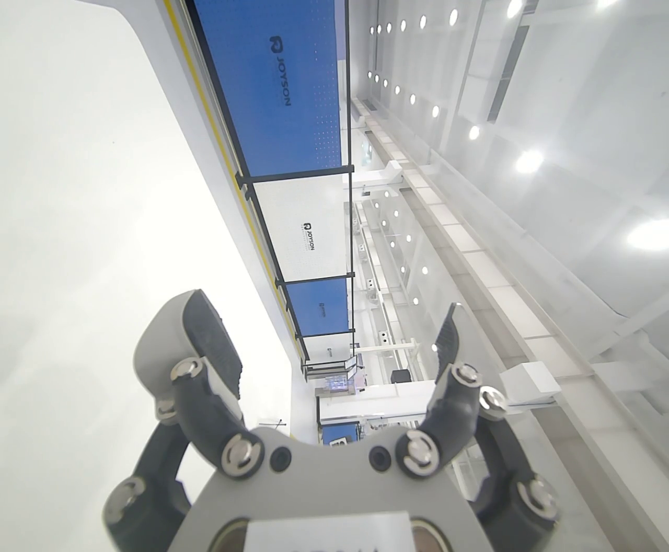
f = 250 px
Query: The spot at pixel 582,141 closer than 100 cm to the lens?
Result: no
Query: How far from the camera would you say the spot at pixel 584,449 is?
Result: about 226 cm
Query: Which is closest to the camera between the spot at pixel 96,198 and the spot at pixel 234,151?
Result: the spot at pixel 96,198
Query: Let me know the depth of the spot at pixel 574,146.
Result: about 208 cm
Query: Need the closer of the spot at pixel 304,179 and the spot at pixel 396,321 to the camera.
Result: the spot at pixel 304,179
